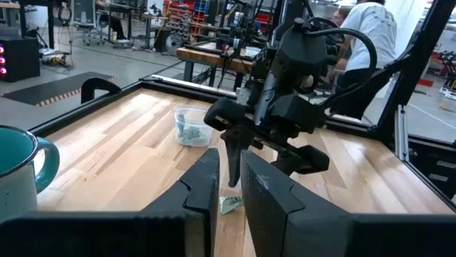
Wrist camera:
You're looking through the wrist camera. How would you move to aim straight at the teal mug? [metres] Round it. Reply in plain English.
Move 0.19 m to the left and 0.07 m down.
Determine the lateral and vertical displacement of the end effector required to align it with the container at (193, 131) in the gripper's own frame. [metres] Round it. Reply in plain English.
The sideways and vertical offset from the gripper's axis to the container at (193, 131) is 0.04 m to the left and 0.13 m down.
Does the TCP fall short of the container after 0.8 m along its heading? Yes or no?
no
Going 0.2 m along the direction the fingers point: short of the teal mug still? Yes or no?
no
